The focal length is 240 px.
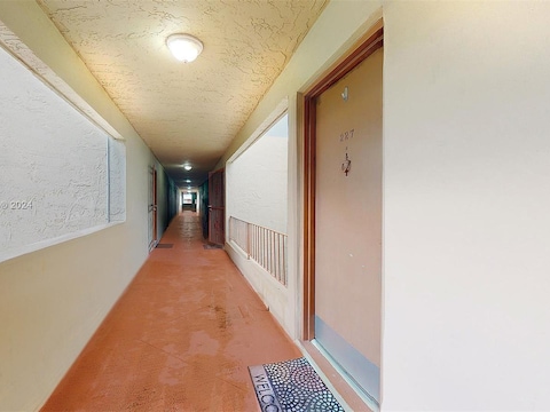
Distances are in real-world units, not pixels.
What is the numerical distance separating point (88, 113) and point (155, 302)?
2026 millimetres

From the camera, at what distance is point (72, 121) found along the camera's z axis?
188 cm

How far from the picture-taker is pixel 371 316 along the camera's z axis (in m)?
1.33

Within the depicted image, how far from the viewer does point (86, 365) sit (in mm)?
1532

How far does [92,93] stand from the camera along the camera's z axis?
6.20ft

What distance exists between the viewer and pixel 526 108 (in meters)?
0.65

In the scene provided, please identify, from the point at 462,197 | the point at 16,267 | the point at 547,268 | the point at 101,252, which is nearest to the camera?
the point at 547,268

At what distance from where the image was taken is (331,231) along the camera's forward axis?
65.1 inches

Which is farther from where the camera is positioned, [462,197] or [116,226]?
[116,226]

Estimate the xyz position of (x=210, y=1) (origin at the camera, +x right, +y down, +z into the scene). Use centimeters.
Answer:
(-37, -113, 130)

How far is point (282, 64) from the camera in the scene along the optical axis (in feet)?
6.57

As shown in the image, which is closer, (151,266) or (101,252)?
(101,252)

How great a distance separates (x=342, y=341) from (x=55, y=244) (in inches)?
75.4

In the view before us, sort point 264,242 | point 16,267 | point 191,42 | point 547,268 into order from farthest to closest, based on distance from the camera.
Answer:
1. point 264,242
2. point 191,42
3. point 16,267
4. point 547,268

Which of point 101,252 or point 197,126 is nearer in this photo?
point 101,252

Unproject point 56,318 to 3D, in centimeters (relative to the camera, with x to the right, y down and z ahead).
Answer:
(-141, 72, 140)

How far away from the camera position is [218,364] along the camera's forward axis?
1.64m

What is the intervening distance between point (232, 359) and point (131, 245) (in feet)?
7.71

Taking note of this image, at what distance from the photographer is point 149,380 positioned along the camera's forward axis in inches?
57.1

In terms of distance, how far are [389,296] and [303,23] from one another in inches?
64.4

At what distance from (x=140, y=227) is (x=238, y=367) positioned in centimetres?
307

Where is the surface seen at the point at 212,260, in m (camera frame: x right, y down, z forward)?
(-1.26, 1.06, 4.59)

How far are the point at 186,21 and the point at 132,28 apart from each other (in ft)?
1.16
